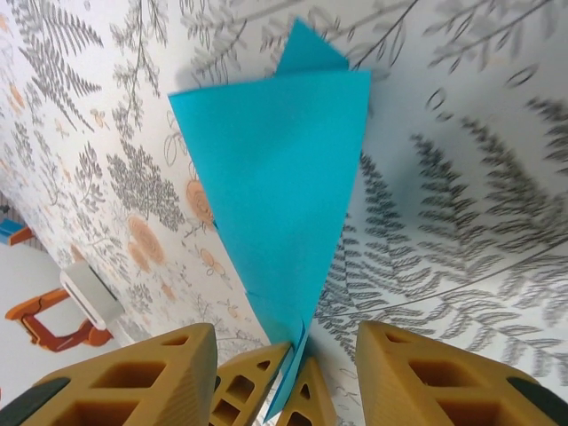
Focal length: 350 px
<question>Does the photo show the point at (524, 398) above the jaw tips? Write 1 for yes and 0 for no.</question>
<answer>0</answer>
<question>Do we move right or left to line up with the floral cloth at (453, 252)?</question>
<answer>right</answer>
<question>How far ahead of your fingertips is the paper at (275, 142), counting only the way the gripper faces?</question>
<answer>roughly 4.6 centimetres</answer>
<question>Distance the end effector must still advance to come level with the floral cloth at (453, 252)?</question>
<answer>roughly 1.4 centimetres</answer>
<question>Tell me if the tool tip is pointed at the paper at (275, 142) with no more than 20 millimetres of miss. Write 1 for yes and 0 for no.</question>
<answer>0</answer>
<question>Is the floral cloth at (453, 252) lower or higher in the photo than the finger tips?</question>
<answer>higher</answer>
